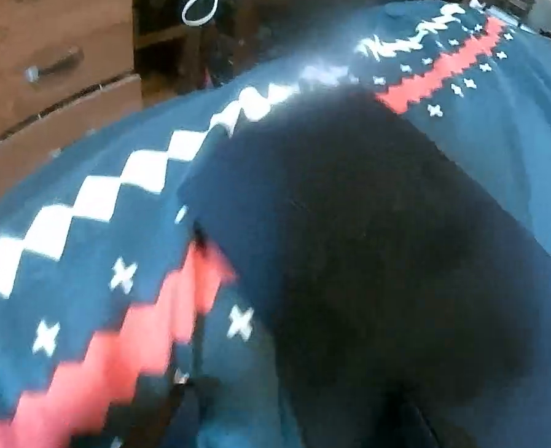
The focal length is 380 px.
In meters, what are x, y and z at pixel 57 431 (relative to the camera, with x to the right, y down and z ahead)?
(-0.070, 0.060, 0.090)

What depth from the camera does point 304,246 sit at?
0.411 feet

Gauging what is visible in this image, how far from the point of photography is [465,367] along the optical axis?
0.11m

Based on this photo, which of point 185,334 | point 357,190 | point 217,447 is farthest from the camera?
point 357,190

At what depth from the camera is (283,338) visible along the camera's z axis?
112 millimetres

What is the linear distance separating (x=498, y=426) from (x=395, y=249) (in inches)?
2.84

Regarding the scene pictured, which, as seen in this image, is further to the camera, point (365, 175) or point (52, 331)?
point (365, 175)

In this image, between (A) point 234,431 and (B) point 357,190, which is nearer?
(A) point 234,431

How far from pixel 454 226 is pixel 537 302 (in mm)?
45

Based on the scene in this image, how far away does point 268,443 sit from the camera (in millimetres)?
92

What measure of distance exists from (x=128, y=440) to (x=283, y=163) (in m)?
0.10

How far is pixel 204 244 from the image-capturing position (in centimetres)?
12.8

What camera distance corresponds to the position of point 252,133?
0.475 feet

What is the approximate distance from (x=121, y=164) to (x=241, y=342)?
8.2cm

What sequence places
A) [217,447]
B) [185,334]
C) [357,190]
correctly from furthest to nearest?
[357,190] → [185,334] → [217,447]

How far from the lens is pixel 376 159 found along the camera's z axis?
0.472 feet

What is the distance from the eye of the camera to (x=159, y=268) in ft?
0.39

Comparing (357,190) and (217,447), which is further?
(357,190)

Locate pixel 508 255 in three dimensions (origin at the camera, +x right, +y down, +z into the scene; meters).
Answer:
(0.091, 0.009, 0.128)

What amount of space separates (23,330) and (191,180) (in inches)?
3.13

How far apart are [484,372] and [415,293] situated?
1.48 inches

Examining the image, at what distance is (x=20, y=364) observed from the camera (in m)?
0.10

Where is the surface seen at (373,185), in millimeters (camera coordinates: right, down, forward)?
(36, -15, 138)
